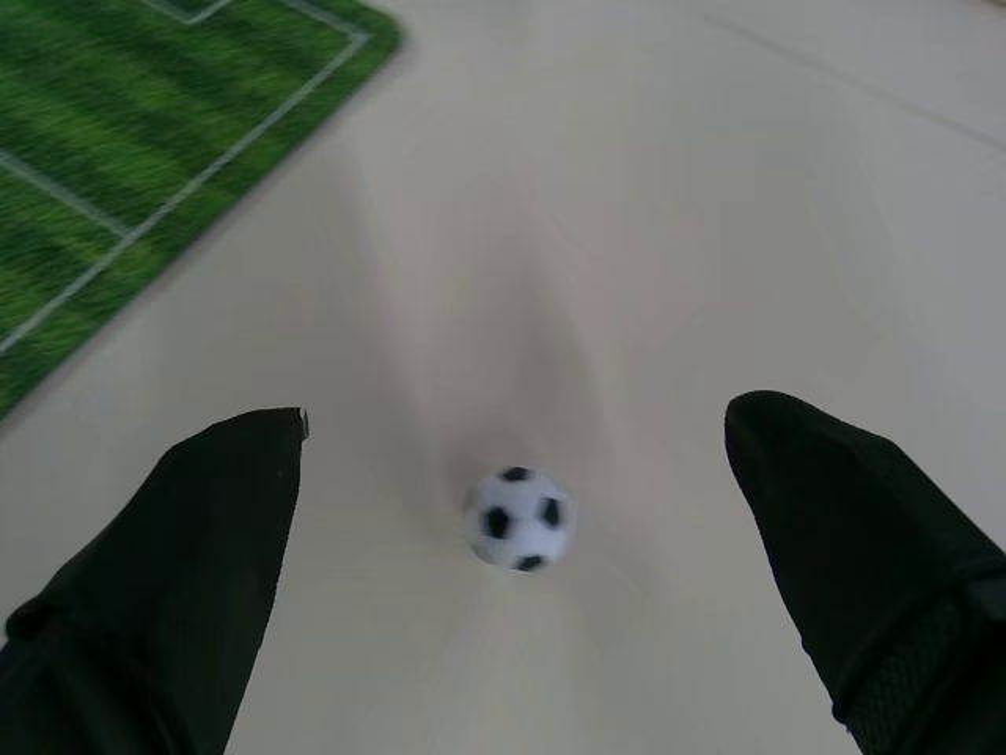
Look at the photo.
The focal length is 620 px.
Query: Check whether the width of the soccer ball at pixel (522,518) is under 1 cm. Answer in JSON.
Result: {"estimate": false}
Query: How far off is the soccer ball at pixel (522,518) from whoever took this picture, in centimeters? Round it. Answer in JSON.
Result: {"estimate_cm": 12}
